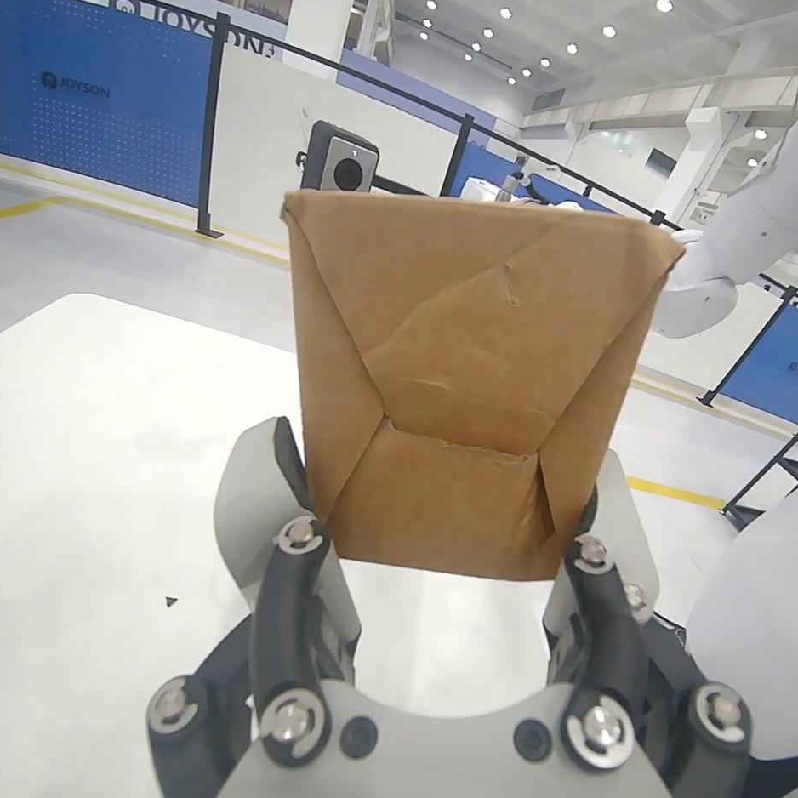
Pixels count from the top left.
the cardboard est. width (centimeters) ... 7.3
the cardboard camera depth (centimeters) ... 8.6
